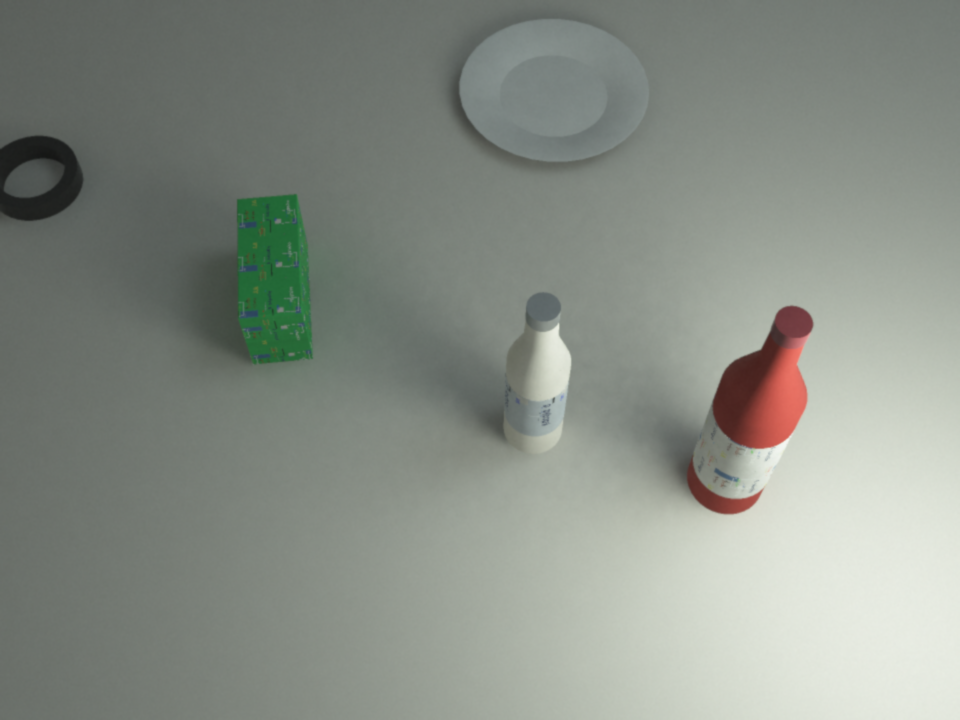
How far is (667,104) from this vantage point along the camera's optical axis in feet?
4.72

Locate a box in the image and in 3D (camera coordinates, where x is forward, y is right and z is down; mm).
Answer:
(273, 279), at (1200, -208, -81)

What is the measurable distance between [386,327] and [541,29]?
0.46 meters

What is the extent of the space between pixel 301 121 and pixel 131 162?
0.20m

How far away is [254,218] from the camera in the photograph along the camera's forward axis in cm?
123.7

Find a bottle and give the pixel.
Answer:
(751, 418)

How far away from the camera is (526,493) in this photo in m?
1.19

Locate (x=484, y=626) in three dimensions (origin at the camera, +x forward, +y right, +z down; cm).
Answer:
(111.7, 0.4, 25.1)

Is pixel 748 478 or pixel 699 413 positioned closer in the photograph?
pixel 748 478

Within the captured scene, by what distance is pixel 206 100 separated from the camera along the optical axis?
144.1 centimetres

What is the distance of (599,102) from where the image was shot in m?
1.44

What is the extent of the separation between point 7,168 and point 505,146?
1.895 ft

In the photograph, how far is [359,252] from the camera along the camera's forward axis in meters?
1.33

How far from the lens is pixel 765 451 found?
3.443ft

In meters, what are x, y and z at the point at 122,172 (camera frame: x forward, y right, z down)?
(1.386, -0.417, -0.219)

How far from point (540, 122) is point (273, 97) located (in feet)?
1.07

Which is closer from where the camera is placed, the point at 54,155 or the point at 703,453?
the point at 703,453

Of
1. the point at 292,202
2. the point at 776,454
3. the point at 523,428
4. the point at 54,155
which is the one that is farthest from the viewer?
the point at 54,155

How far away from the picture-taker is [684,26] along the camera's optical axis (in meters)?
1.50
